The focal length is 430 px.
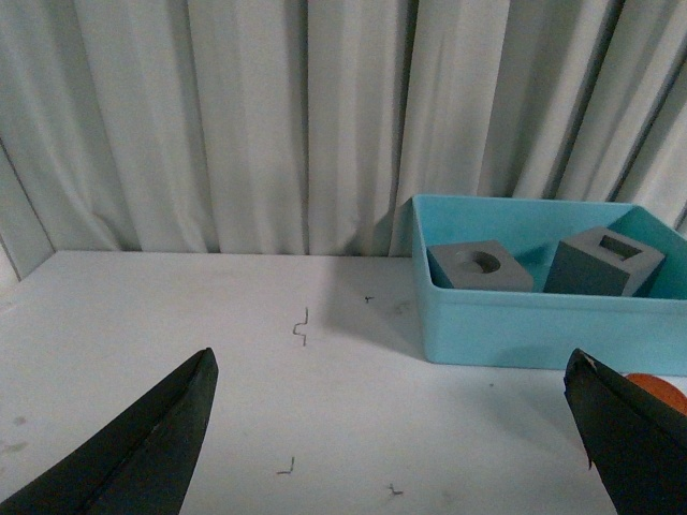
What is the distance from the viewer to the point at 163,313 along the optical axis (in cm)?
53.1

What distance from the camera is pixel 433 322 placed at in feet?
1.417

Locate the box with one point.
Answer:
[515,323]

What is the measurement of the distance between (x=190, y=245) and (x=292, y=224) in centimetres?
15.9

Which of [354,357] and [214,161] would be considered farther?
[214,161]

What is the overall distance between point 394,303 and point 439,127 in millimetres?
230

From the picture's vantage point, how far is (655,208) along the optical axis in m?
0.599

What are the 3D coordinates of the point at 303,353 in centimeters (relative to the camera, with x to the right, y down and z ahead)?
(-4.5, 10.0, 47.9)

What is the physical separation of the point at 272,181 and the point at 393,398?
0.327m

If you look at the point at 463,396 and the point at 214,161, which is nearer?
the point at 463,396

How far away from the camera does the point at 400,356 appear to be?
0.478 m

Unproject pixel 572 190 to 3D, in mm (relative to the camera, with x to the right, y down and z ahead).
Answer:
(321, -103, 595)

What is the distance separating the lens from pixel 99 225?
0.626 metres

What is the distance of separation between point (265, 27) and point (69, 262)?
0.436m

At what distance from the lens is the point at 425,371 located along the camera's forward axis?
0.458 meters

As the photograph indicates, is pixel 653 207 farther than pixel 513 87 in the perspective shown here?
Yes

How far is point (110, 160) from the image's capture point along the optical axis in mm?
575

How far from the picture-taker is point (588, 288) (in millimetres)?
514
